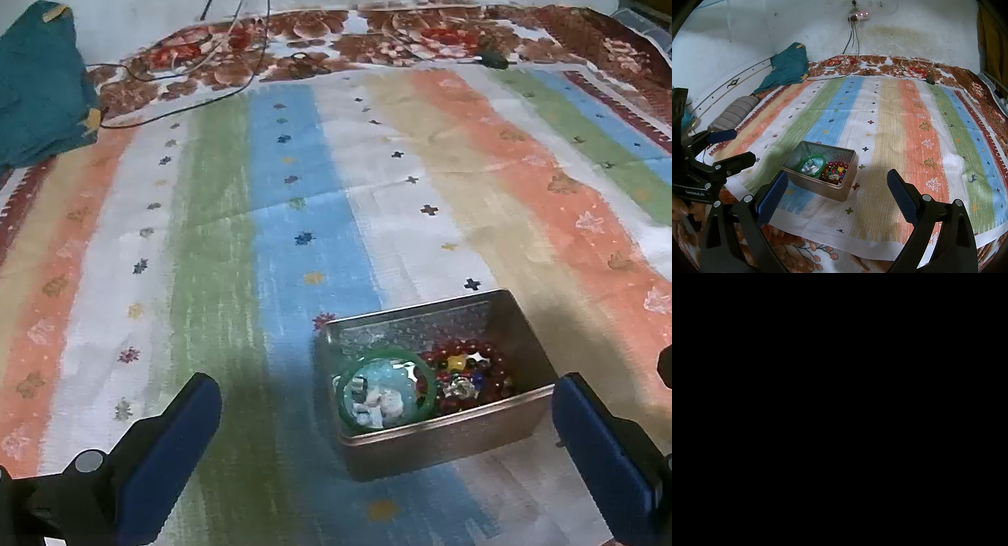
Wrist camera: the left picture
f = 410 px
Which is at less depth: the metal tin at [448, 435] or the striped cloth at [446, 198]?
the metal tin

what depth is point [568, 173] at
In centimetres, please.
48.9 cm

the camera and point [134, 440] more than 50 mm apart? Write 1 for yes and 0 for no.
1

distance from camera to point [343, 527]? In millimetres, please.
226 mm

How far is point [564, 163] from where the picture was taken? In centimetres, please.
51.0 cm

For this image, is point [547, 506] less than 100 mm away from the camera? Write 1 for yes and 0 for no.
0

